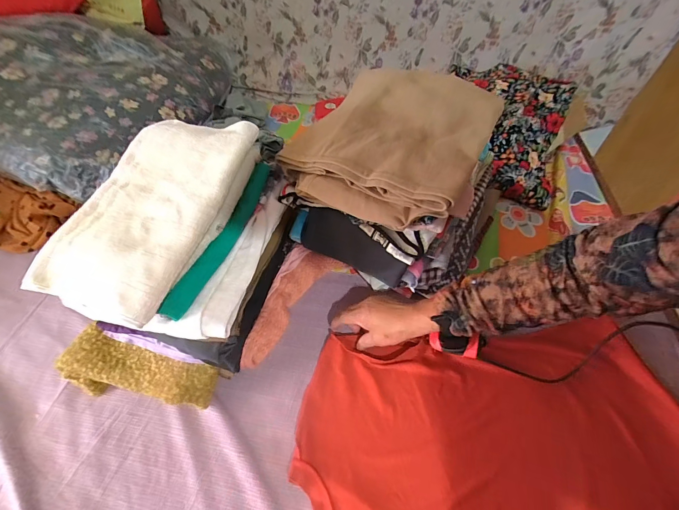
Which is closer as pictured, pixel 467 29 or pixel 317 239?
pixel 317 239

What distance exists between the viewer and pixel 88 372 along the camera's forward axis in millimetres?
462

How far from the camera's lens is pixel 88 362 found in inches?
18.39

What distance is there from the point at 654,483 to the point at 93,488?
29.33 inches

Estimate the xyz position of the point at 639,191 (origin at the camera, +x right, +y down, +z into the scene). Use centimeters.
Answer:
(137.7, -29.3, 146.1)

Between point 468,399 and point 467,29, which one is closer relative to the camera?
point 468,399

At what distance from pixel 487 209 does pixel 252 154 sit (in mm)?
530

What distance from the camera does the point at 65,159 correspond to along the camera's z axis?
0.742 metres

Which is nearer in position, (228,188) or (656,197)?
(228,188)

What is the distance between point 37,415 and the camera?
0.497 m

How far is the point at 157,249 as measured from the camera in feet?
1.260

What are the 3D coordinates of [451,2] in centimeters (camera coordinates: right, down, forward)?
(33.8, -75.8, 95.9)

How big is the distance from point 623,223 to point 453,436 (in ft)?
1.125

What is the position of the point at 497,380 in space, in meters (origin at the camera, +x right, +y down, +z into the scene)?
(0.245, 0.195, 0.496)

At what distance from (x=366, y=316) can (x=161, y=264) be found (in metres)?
0.284

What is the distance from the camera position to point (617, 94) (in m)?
1.022

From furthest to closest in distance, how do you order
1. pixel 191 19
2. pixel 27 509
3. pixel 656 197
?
pixel 656 197 → pixel 191 19 → pixel 27 509

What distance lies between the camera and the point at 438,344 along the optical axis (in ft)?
1.553

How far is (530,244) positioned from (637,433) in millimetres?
374

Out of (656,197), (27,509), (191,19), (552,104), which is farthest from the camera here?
(656,197)

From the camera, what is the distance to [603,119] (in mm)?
1055

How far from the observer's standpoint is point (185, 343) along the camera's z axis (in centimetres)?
41.3

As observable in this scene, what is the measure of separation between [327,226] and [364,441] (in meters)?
0.325
